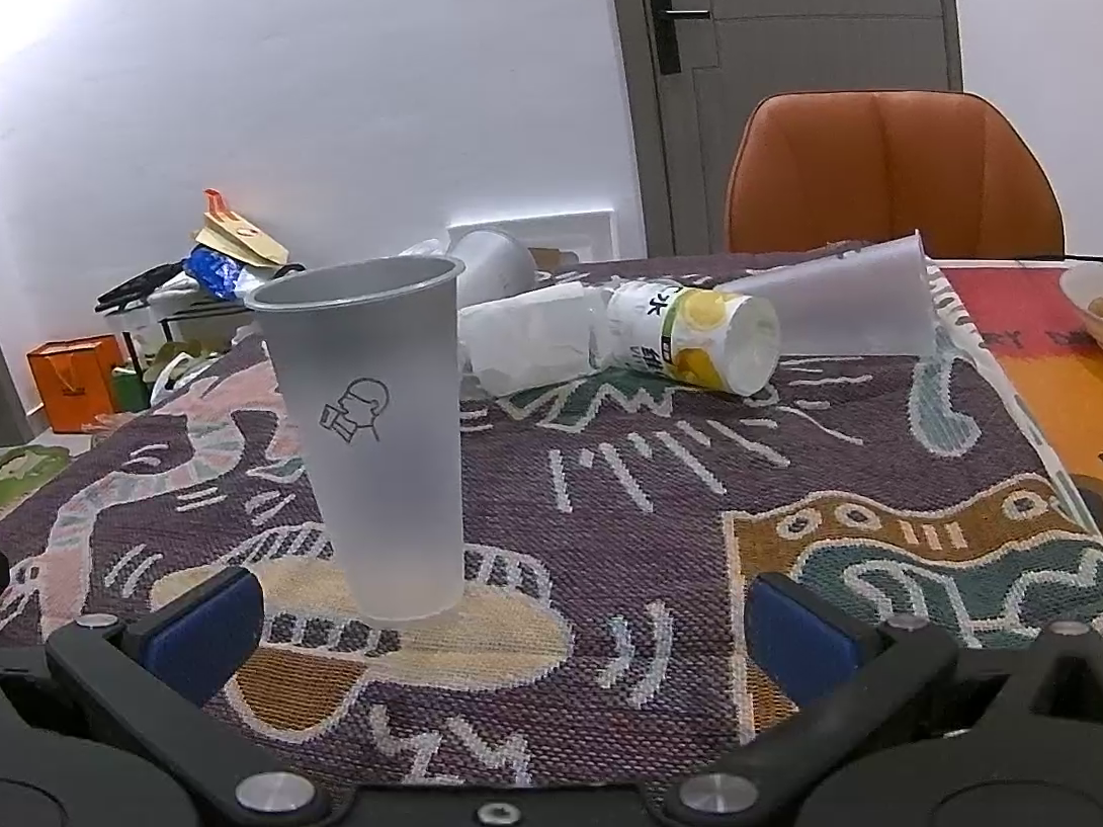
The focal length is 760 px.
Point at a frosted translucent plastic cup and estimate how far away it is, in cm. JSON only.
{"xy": [362, 341], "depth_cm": 25.0}
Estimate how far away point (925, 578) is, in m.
0.261
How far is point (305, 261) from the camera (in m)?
2.127
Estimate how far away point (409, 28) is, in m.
1.779
